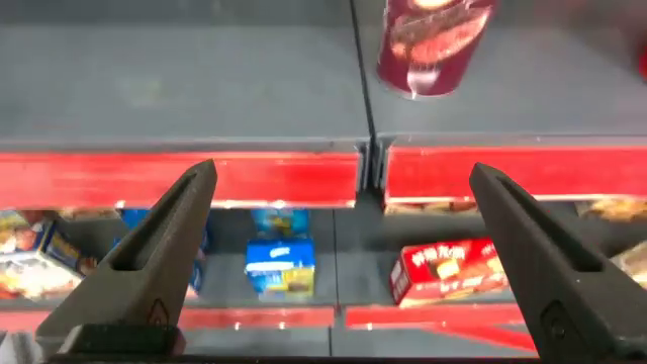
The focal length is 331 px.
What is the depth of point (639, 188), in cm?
23.1
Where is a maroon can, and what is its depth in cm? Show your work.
Location: (429, 42)
Edge pixels: (380, 49), (474, 49)
Size in the image = 474 - 380 = 94 px
True size ≈ 6.1 cm
Distance from the camera = focal length × true size / size in the image = 331 × 6.1 / 94 = 21.5 cm
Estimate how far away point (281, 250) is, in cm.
47.7
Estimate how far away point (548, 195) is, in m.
0.234
